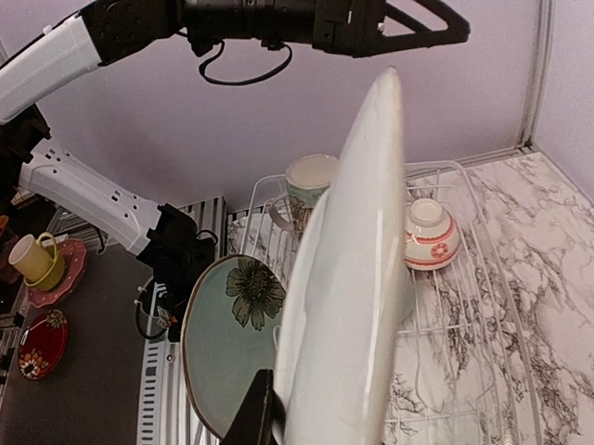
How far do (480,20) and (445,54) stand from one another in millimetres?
104

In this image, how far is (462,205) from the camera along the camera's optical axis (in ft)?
1.66

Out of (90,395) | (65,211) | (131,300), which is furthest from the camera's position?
(65,211)

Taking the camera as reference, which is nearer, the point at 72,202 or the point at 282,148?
the point at 72,202

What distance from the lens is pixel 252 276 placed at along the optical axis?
344 mm

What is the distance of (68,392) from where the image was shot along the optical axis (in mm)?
394

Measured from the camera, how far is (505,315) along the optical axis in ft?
1.16

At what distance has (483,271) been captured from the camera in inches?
16.13

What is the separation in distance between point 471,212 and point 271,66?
0.42 meters

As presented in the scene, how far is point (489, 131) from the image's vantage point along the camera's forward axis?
0.61 meters

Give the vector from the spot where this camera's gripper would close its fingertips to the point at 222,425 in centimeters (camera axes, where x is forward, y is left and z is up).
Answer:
(12.5, 5.5, -11.4)

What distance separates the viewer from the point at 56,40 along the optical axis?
196 millimetres

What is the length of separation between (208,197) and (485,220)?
0.54 metres

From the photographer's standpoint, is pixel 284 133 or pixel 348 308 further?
pixel 284 133

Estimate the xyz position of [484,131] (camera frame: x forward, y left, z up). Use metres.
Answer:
(0.610, -0.441, 0.200)

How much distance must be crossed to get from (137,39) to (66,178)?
0.21 metres

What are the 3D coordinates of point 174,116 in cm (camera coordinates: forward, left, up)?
(53.1, 20.6, 18.7)

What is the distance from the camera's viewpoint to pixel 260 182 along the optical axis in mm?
641

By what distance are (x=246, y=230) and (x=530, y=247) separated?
1.604ft

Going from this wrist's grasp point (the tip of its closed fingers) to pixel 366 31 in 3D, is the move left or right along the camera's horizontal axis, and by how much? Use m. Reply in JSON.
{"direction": "right", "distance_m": 0.044}

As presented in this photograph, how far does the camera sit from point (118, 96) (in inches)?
19.14

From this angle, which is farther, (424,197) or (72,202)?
(424,197)

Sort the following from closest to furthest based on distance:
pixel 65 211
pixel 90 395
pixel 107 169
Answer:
pixel 90 395, pixel 107 169, pixel 65 211

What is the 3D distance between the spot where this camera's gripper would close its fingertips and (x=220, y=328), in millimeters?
202

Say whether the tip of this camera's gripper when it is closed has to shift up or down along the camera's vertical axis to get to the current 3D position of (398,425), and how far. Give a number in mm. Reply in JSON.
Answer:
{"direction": "down", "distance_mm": 183}

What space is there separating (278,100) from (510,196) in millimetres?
460

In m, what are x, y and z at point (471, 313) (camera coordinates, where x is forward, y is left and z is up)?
(0.370, -0.246, -0.126)
